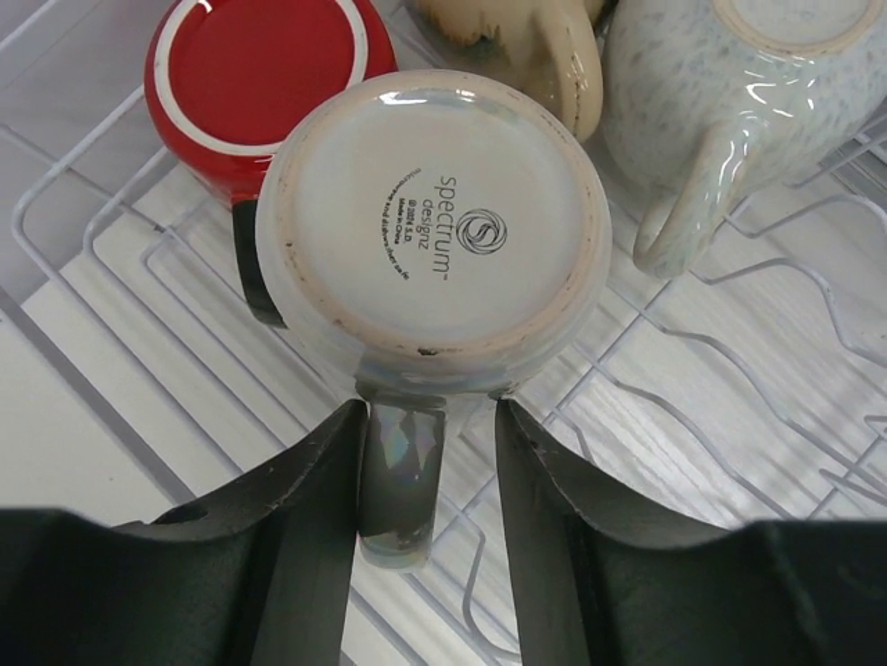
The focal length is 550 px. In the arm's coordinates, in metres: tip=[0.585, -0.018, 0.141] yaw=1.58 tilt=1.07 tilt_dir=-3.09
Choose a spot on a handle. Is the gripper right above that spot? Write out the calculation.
Handle: pixel (679, 225)
Going straight down, the gripper lands at: (429, 411)
Offset right in the image: about 0.086 m
Offset up in the image: about 0.067 m
Image right, in the arm's axes = (cos(yaw), sin(yaw)) = (cos(1.58), sin(1.58)) = (-0.009, 1.000)
Image up, in the arm's axes = (-sin(yaw), cos(yaw)) = (-1.000, -0.009)
Move = offset right * image right + offset up * image up = 0.086 * (-0.009, 1.000) + 0.067 * (-1.000, -0.009) = (-0.068, 0.085) m
New position = tip + move = (0.585, -0.018) + (-0.068, 0.085) = (0.517, 0.067) m
Distance to move = sqrt((-0.068)^2 + 0.085^2) = 0.109 m
Lined up (within 0.02 m)? 0.109 >= 0.02, so no
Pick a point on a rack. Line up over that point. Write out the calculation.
Rack: pixel (722, 387)
Going straight down, the gripper lands at: (429, 411)
Offset right in the image: about 0.130 m
Offset up in the image: about 0.018 m
Image right, in the arm's axes = (cos(yaw), sin(yaw)) = (cos(1.58), sin(1.58)) = (-0.009, 1.000)
Image up, in the arm's axes = (-sin(yaw), cos(yaw)) = (-1.000, -0.009)
Move = offset right * image right + offset up * image up = 0.130 * (-0.009, 1.000) + 0.018 * (-1.000, -0.009) = (-0.019, 0.130) m
New position = tip + move = (0.585, -0.018) + (-0.019, 0.130) = (0.566, 0.112) m
Distance to move = sqrt((-0.019)^2 + 0.130^2) = 0.131 m
Lined up to begin with (within 0.02 m)? 0.131 >= 0.02, so no
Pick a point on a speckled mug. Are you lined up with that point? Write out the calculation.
Speckled mug: pixel (731, 96)
Going straight down, the gripper lands at: (429, 411)
Offset right in the image: about 0.095 m
Offset up in the image: about 0.100 m
Image right, in the arm's axes = (cos(yaw), sin(yaw)) = (cos(1.58), sin(1.58)) = (-0.009, 1.000)
Image up, in the arm's axes = (-sin(yaw), cos(yaw)) = (-1.000, -0.009)
Move = offset right * image right + offset up * image up = 0.095 * (-0.009, 1.000) + 0.100 * (-1.000, -0.009) = (-0.101, 0.094) m
New position = tip + move = (0.585, -0.018) + (-0.101, 0.094) = (0.484, 0.076) m
Distance to move = sqrt((-0.101)^2 + 0.094^2) = 0.138 m
Lined up (within 0.02 m)? 0.138 >= 0.02, so no
